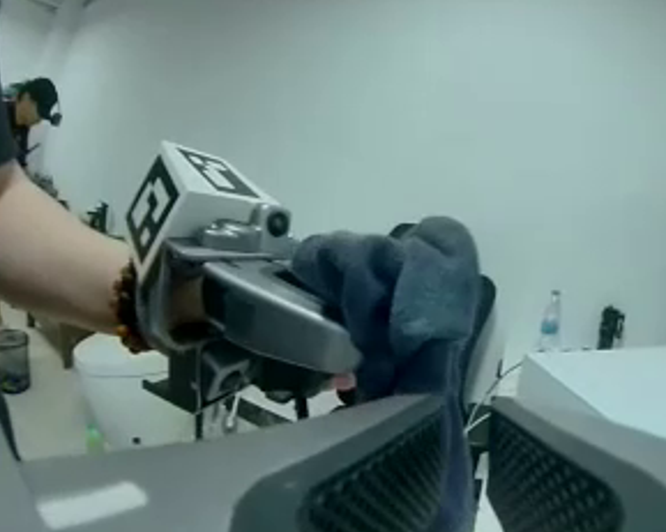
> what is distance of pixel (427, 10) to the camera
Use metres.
1.24 m
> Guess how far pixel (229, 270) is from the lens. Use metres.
0.20 m
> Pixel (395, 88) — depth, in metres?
1.34 m
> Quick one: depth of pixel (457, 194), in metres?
1.23 m
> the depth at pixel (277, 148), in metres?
1.67 m
